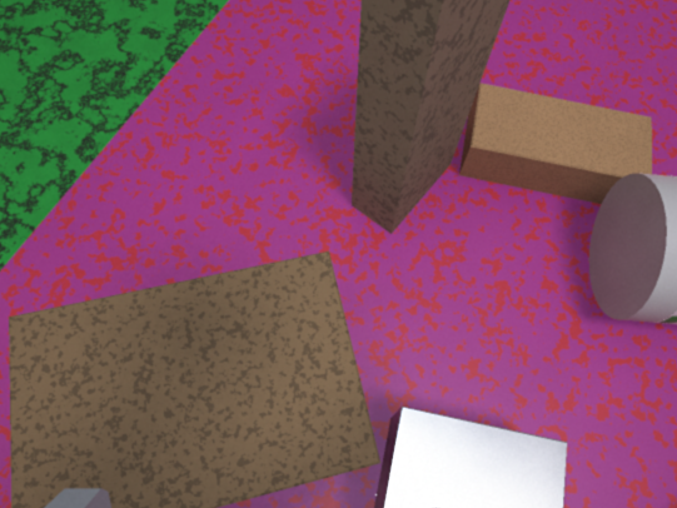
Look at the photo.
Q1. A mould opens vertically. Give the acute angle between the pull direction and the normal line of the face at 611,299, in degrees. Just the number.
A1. 90

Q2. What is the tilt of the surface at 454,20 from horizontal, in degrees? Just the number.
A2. 90

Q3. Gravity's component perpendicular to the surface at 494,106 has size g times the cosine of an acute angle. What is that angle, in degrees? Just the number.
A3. 0

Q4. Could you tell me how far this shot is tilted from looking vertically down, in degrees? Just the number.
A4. 23

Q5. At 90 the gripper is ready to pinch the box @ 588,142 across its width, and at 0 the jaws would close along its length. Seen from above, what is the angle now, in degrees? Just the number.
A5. 11

